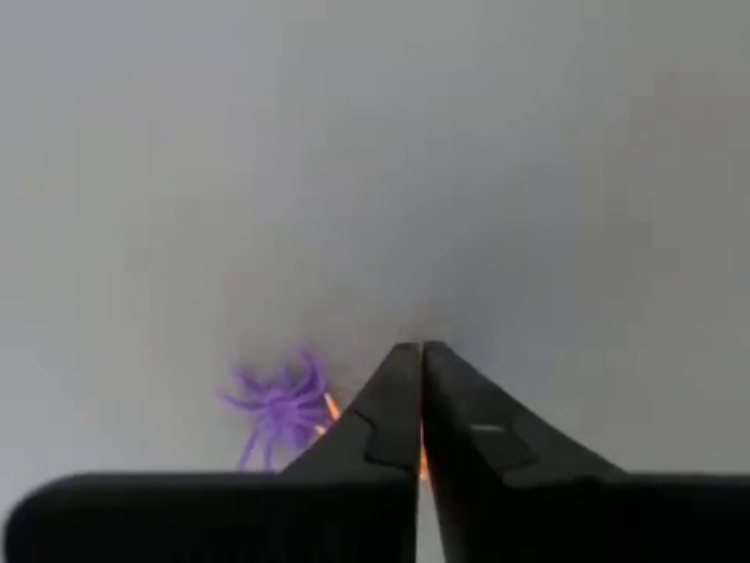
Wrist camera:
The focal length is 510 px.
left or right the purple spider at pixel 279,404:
left
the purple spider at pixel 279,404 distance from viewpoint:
118mm
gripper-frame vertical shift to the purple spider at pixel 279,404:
14mm down
